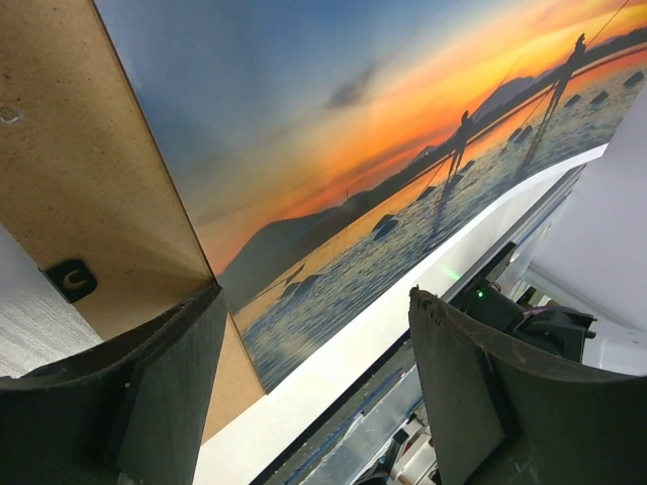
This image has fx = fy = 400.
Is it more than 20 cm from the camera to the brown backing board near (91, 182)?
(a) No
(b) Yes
a
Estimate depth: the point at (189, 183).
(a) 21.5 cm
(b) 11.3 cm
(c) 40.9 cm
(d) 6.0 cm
b
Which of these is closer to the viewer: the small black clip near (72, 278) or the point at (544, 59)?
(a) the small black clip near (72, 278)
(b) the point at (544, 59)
a
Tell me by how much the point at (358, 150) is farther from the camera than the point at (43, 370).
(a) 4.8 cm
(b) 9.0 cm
b
